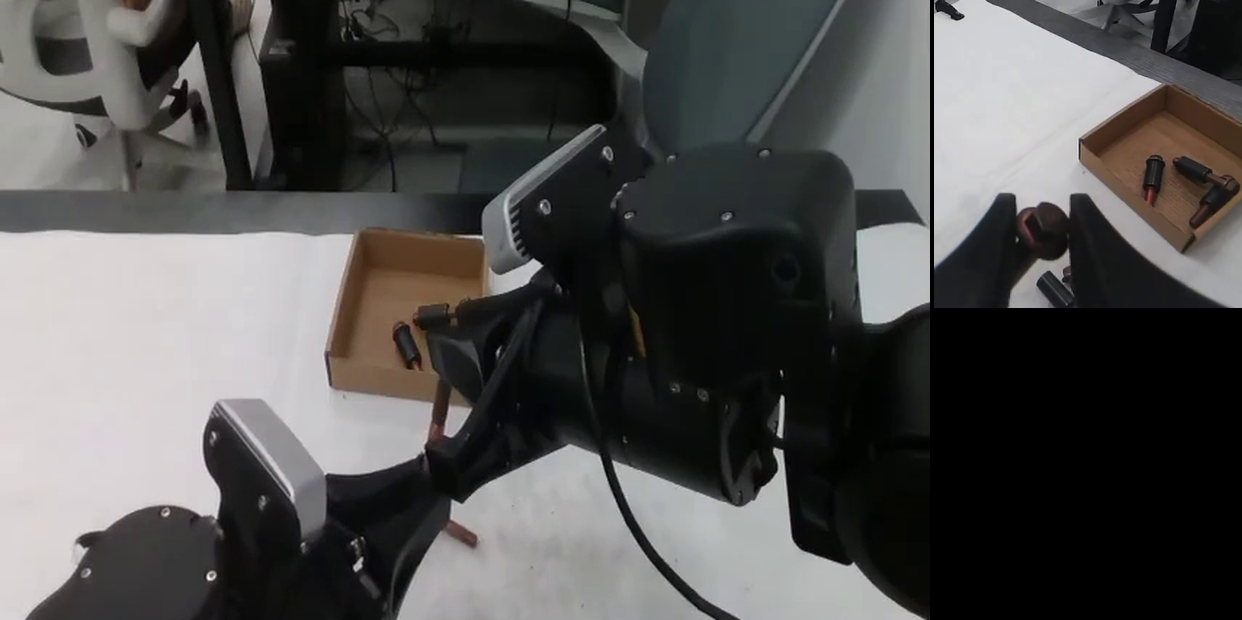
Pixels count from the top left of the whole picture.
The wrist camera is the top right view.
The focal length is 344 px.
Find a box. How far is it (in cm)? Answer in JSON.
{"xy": [1127, 172], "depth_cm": 40.0}
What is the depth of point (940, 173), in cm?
41.6
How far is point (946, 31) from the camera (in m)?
0.643
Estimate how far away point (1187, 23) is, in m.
1.824
